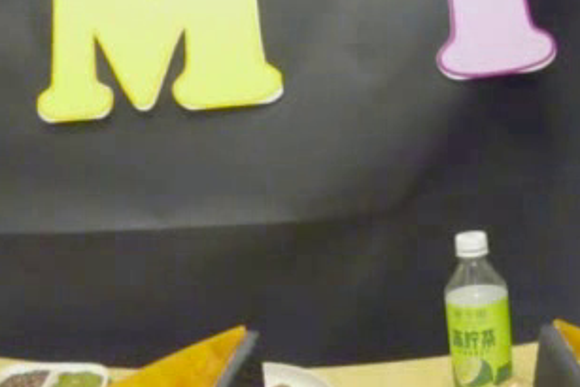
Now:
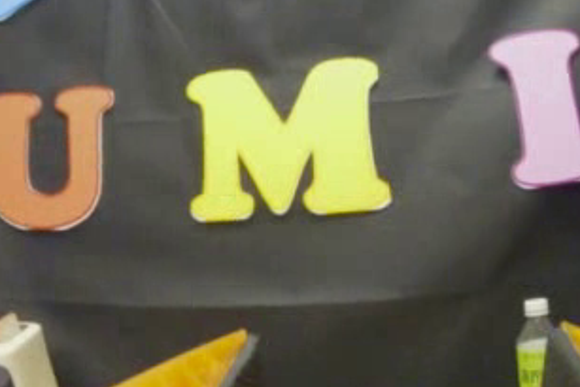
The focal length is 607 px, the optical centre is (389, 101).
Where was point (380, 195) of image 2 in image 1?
[269, 85]
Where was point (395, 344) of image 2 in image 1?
[289, 277]
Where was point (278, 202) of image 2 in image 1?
[142, 95]
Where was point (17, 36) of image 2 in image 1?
out of view
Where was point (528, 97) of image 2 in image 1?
out of view
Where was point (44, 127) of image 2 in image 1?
out of view
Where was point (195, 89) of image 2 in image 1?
out of view
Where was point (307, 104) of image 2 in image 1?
out of view
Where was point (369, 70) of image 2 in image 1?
out of view
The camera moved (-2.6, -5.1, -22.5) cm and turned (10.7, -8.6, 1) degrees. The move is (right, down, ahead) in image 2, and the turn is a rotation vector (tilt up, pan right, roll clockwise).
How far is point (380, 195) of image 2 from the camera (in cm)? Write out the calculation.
Match in image 1: (269, 85)
Lens distortion: too large to triangulate
Depth by eye ≈ 105.0 cm
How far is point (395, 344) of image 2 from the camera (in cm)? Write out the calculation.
Match in image 1: (289, 277)
Lens distortion: too large to triangulate
Depth by eye ≈ 97.2 cm
